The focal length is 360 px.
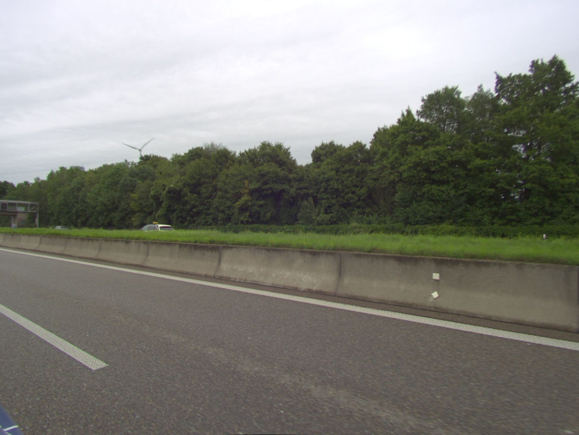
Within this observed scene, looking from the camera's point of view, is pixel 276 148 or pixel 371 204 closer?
pixel 371 204

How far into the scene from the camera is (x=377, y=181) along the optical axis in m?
42.6

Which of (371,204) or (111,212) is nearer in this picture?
(371,204)

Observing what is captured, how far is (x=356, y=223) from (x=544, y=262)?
35323 millimetres

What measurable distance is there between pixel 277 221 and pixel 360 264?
45.8m

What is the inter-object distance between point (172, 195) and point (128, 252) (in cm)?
5113

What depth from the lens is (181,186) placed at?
60.5m

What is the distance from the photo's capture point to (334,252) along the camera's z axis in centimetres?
712

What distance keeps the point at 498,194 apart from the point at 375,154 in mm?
14590

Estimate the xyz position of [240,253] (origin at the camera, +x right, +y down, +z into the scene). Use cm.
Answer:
(-119, 83, 869)

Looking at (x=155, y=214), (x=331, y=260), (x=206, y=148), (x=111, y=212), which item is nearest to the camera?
(x=331, y=260)

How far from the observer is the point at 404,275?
624 cm

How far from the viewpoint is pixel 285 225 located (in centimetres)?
5137

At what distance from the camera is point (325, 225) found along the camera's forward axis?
42827 mm

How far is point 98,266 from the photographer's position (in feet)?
38.5

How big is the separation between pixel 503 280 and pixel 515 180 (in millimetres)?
30544

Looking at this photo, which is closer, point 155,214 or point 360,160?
point 360,160

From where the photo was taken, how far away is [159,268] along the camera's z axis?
413 inches

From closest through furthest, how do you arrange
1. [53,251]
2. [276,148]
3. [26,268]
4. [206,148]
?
[26,268] < [53,251] < [276,148] < [206,148]

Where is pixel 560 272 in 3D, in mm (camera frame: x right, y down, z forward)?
(3580, 709, 5018)

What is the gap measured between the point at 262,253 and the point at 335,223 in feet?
117

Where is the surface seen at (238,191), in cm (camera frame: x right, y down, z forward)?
(-739, -359, 5167)

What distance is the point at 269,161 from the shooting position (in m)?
55.3
